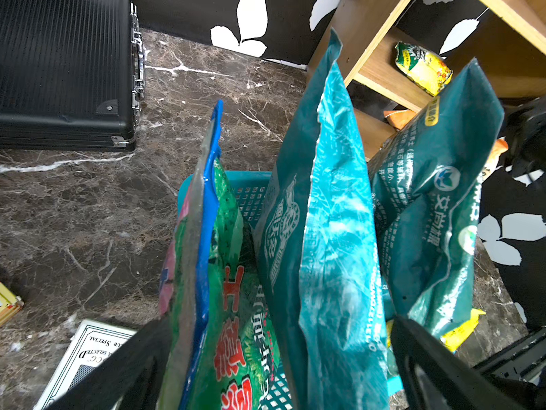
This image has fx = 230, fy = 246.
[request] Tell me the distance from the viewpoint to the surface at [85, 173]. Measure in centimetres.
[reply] 32.3
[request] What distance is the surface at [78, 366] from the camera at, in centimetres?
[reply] 23.9
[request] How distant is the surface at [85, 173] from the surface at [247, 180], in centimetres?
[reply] 22.6
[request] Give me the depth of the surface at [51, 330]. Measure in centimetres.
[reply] 25.4
